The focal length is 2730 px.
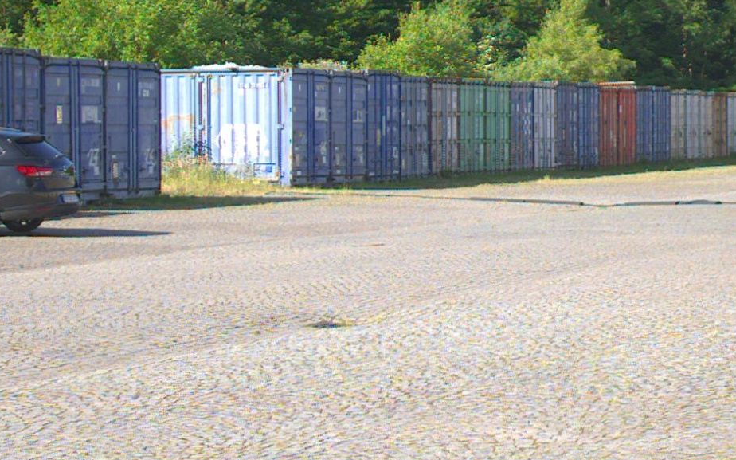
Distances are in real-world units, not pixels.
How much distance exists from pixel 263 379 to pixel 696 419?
3763mm

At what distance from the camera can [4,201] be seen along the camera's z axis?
36293 mm

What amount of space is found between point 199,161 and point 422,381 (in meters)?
42.7

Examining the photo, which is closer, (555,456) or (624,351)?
(555,456)

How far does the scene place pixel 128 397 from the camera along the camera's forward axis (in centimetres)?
1548

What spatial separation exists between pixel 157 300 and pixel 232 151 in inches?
1408

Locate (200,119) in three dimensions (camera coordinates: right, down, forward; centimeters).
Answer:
(-363, -237, 5924)

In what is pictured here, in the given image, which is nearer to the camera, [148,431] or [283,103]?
[148,431]

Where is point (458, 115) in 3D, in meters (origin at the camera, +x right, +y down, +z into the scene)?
(2.26, -2.84, 68.08)

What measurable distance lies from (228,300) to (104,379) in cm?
663

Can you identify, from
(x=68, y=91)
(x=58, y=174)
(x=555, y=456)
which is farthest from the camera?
(x=68, y=91)

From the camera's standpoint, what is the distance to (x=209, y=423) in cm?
1380

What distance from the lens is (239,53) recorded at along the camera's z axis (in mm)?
69726

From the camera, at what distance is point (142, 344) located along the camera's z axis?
19213mm

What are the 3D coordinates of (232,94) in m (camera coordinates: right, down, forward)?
(-2.94, -2.90, 58.97)

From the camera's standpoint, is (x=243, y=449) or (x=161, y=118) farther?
(x=161, y=118)

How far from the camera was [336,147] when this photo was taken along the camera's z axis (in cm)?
5956

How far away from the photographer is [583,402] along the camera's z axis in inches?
558

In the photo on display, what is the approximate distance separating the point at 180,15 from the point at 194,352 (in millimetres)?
51051

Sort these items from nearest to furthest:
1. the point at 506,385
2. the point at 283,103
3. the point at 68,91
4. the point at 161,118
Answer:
the point at 506,385, the point at 68,91, the point at 161,118, the point at 283,103

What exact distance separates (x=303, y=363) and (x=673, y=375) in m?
2.94

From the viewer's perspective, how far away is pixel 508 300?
940 inches

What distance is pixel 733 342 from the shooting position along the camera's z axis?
705 inches
